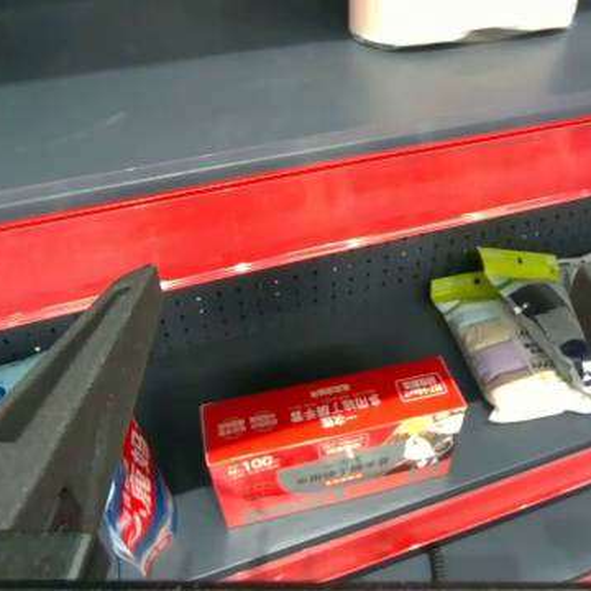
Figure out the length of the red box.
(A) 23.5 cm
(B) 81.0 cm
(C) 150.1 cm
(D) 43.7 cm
(A) 23.5 cm

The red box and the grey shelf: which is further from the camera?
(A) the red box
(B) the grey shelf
(A) the red box

